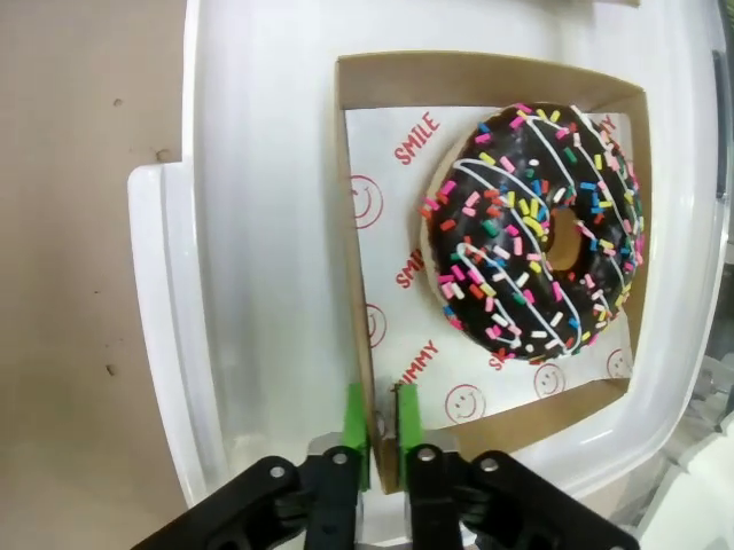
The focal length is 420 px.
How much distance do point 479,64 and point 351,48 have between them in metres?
0.046

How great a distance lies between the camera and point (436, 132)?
13.9cm

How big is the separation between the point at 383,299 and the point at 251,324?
4.9 cm

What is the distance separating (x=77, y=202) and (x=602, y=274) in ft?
0.619

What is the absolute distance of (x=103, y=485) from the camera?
0.150 metres

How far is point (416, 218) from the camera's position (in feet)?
0.486

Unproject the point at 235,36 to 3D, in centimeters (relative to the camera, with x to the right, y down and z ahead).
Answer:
(-4.2, -8.6, 12.0)

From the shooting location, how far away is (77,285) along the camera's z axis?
12.7 cm

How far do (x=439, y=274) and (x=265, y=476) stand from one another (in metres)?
0.082

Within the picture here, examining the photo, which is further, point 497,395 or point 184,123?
point 497,395

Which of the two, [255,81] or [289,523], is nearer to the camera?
[289,523]

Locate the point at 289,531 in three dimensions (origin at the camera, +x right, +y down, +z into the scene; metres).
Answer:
(-0.018, 0.062, 0.093)

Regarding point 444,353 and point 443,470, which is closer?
point 443,470

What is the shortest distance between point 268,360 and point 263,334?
0.011m

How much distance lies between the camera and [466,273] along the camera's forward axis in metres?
0.131

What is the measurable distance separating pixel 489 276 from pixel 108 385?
5.70 inches

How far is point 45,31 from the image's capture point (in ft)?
0.324

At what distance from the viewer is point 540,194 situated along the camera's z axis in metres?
0.126

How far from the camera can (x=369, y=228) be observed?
0.484 ft

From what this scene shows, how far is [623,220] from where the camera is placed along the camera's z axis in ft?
0.440

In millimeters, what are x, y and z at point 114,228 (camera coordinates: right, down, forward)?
(-84, -20, 125)
